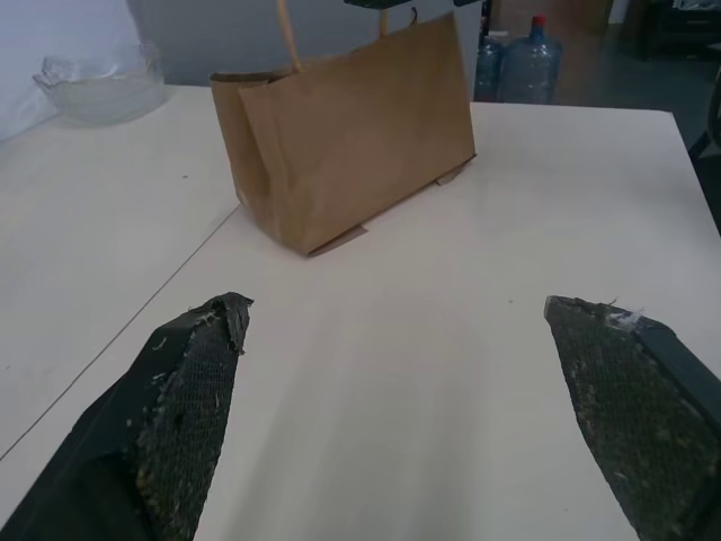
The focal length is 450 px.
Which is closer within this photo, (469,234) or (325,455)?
(325,455)

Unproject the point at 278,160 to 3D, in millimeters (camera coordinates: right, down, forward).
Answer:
(-56, -77, 306)

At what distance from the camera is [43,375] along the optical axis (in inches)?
11.06

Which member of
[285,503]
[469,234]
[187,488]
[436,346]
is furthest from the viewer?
[469,234]

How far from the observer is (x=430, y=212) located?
0.381 m

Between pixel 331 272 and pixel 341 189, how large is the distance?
6.3cm

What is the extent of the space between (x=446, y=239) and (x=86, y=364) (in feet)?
0.880

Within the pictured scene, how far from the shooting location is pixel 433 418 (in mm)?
238

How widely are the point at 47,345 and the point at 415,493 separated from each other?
0.858ft

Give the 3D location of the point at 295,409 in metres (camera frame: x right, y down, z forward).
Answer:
(-0.036, 0.076, 0.248)

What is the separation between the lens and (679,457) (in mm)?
62

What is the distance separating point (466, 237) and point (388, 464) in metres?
0.194

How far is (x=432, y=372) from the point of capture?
25.9 cm

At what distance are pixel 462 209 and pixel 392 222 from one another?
0.204 ft

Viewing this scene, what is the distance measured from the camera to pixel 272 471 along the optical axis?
0.731 ft

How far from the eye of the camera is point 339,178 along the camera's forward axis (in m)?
0.336

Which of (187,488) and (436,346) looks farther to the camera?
(436,346)

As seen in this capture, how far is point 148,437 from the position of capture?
0.059 metres

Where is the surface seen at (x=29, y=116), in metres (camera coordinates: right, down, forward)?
(-0.465, -0.220, 0.618)

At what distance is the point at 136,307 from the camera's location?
1.057ft

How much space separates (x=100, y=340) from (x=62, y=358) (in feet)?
0.081

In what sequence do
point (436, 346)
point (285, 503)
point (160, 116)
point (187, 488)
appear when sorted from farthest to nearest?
1. point (160, 116)
2. point (436, 346)
3. point (285, 503)
4. point (187, 488)

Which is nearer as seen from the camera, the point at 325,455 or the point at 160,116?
the point at 325,455
